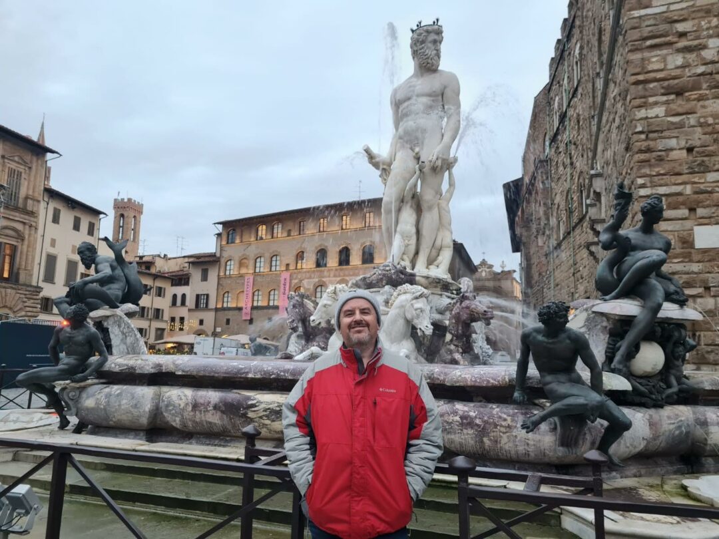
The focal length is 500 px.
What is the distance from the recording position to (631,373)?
13.1 feet

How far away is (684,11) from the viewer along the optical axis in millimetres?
8625

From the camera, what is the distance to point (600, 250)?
1365cm

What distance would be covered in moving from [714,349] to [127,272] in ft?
27.9

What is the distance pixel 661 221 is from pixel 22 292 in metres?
37.4

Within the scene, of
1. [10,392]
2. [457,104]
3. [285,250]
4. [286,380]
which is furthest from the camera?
[285,250]

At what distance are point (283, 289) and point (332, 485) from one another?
140 ft

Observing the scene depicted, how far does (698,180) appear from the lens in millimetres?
8219

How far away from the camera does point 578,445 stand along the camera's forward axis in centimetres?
343

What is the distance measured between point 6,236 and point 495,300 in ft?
118

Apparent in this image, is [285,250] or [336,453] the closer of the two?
[336,453]

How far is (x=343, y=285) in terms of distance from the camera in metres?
6.60

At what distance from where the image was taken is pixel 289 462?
75.4 inches

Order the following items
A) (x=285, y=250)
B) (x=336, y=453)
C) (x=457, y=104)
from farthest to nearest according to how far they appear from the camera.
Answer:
(x=285, y=250), (x=457, y=104), (x=336, y=453)

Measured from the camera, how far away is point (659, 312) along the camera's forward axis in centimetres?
402

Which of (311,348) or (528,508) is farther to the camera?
(311,348)

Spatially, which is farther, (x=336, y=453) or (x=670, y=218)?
(x=670, y=218)

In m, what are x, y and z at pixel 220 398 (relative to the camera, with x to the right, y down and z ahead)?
(-1.19, 1.10, 4.27)

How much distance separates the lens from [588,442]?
344cm

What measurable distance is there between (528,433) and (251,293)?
45.3m

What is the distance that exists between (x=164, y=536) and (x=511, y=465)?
2338mm

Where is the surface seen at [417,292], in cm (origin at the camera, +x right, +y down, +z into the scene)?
(65, 26, 561)

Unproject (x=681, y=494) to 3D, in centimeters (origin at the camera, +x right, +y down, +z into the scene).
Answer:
(212, 148, 329)
